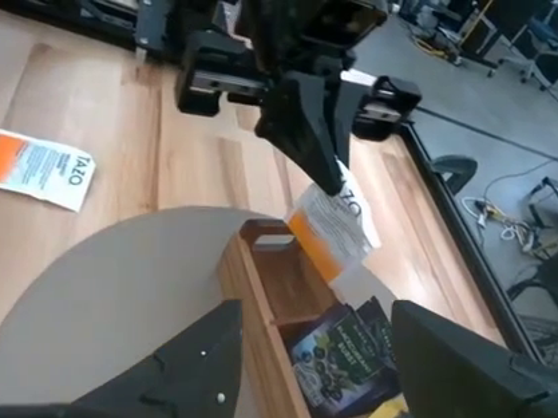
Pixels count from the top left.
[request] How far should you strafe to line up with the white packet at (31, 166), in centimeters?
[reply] 21.7 cm to the left
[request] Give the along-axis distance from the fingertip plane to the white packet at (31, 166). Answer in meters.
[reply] 0.257 m
